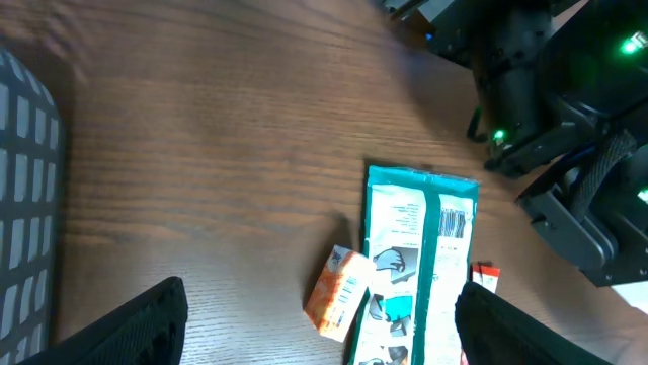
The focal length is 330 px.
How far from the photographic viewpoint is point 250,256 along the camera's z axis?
309mm

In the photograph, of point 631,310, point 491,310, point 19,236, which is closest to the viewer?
point 491,310

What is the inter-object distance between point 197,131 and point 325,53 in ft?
0.50

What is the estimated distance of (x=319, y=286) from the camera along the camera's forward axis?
0.31m

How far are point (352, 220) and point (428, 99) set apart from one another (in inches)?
6.54

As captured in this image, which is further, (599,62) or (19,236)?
(19,236)

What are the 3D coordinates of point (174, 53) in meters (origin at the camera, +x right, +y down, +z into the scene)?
(-0.140, -0.119, 0.300)

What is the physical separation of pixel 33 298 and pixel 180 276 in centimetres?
10.0

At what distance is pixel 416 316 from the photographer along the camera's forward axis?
13.09 inches

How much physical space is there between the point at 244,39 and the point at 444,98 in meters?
0.23

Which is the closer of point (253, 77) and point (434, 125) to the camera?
point (253, 77)

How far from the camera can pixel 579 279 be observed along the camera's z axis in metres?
0.43

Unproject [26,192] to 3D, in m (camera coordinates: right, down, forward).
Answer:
(-0.179, 0.006, 0.194)

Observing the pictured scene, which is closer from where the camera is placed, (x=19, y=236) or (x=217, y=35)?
(x=19, y=236)

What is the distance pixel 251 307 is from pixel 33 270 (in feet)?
0.54

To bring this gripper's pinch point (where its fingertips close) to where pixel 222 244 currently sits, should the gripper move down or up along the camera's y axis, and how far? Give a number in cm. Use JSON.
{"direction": "down", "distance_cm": 2.3}

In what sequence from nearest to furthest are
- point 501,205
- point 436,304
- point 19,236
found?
point 19,236 → point 436,304 → point 501,205

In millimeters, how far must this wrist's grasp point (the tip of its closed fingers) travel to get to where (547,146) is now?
183

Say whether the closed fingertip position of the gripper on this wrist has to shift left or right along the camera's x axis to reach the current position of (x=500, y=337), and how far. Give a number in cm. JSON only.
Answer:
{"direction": "right", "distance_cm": 4.0}

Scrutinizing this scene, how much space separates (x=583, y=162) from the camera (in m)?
0.19

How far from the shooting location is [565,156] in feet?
0.69

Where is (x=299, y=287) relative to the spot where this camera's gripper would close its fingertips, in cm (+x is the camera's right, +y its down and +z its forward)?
(-2.6, 6.8, 22.5)

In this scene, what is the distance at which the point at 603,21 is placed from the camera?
14.7 cm

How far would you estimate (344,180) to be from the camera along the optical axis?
341 millimetres

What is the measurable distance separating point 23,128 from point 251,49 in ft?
0.64

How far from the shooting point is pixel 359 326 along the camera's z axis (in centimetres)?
31.9

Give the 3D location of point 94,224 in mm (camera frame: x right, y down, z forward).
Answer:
(-194, 35, 273)
